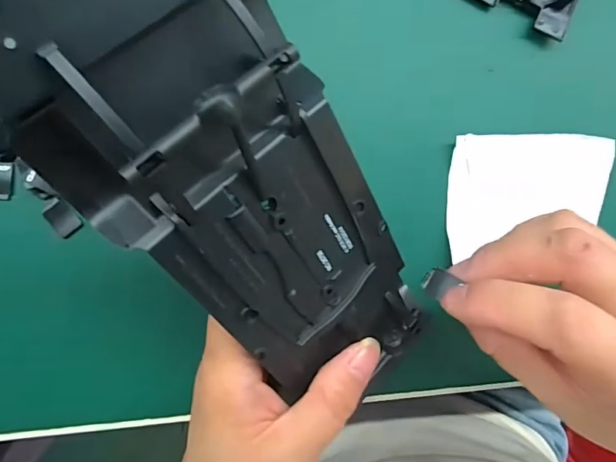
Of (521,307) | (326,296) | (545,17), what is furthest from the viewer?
(545,17)

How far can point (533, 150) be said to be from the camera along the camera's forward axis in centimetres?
22.1

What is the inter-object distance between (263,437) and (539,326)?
0.100m

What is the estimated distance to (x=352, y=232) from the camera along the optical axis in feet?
0.527

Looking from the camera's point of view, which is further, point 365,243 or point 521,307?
point 365,243

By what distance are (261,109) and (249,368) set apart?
0.089m

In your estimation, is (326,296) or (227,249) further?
(326,296)

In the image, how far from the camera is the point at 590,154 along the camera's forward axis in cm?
22.3

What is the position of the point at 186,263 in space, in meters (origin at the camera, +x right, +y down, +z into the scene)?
(-0.033, 0.008, 0.127)

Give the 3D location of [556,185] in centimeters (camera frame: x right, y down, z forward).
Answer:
(12.9, -2.4, 22.4)

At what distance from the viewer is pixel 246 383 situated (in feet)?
0.529

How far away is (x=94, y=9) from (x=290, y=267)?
9.1 cm

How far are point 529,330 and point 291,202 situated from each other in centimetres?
7.9

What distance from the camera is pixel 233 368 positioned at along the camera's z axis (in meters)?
0.159

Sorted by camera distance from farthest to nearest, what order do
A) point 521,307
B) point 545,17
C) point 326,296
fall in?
point 545,17, point 326,296, point 521,307

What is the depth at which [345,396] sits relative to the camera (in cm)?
16.6

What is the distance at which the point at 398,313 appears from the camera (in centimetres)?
18.9

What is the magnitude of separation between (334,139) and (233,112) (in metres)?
0.045

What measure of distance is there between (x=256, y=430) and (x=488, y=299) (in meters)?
0.092

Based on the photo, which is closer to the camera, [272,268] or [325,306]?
[272,268]

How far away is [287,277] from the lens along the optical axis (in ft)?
0.497

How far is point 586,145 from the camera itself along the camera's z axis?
0.732 ft

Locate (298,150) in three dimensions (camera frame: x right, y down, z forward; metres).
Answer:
(-0.003, -0.025, 0.136)
